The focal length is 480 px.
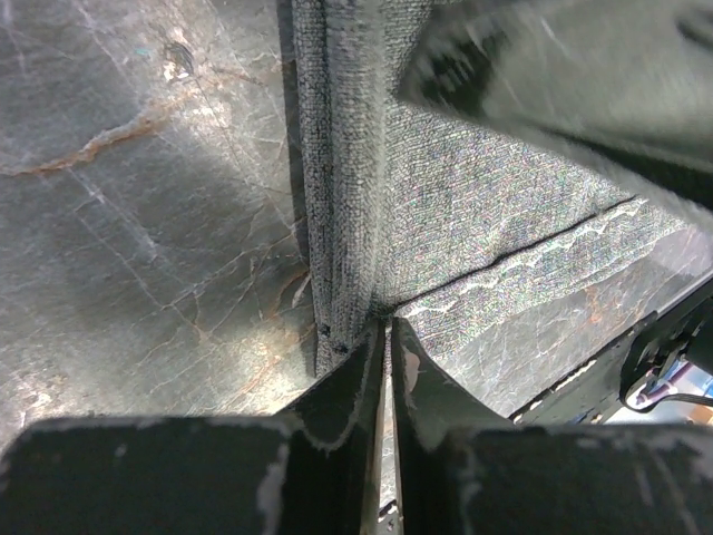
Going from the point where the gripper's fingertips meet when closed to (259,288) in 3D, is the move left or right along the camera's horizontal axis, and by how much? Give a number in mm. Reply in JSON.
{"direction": "left", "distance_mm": 34}

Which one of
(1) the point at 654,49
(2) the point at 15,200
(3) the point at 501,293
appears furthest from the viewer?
(3) the point at 501,293

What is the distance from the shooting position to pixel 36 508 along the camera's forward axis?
31 mm

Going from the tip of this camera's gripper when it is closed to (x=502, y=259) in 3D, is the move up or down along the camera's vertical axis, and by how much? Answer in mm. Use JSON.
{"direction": "up", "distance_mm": 22}

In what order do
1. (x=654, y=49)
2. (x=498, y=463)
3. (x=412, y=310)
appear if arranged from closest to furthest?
(x=498, y=463)
(x=654, y=49)
(x=412, y=310)

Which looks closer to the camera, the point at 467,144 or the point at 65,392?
the point at 65,392

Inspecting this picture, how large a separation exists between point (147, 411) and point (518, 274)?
132mm

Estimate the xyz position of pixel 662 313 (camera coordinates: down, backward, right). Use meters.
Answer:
(0.036, -0.351, 0.235)

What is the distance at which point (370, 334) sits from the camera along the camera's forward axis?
0.418ft

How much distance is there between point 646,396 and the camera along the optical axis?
15.92 inches

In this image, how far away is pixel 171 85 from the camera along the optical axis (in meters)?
0.090

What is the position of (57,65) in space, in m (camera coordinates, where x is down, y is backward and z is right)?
(-0.032, -0.080, -0.048)

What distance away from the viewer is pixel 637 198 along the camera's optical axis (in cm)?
20.6

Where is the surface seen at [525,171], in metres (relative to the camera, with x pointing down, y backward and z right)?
(-0.032, -0.154, 0.055)

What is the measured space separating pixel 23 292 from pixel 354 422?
0.068m

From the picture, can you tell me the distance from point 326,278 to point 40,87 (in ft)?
0.244

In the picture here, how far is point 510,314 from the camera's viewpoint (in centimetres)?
19.7

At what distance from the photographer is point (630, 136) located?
72mm

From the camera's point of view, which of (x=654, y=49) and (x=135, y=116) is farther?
(x=135, y=116)

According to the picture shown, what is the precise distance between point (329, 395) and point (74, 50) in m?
0.071

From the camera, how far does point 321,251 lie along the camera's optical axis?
0.419 ft

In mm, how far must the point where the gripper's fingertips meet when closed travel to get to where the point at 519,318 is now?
94

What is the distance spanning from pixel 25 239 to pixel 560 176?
15.5 centimetres

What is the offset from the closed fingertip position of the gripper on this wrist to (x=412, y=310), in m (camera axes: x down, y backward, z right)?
(-0.005, -0.006, 0.009)

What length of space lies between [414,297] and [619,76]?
10.1 centimetres

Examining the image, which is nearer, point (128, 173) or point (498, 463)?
point (498, 463)

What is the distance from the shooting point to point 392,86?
11.3 cm
